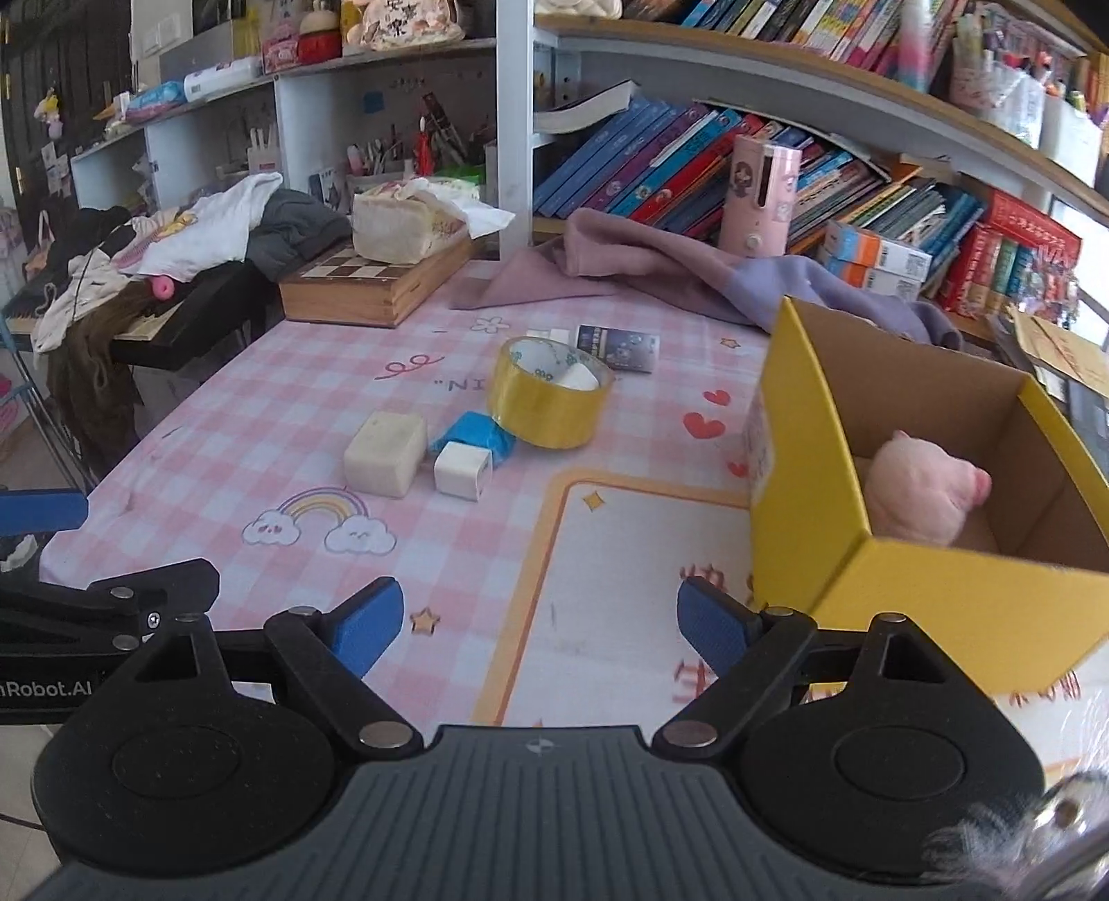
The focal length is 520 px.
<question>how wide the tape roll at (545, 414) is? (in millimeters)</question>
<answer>It measures about 76 mm.</answer>
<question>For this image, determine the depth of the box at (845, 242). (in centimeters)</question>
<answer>It's about 51.2 cm away.</answer>
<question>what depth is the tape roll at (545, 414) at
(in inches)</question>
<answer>12.9 in from the camera.</answer>
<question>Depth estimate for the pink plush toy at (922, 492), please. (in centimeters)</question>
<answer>23.9 cm, roughly.</answer>
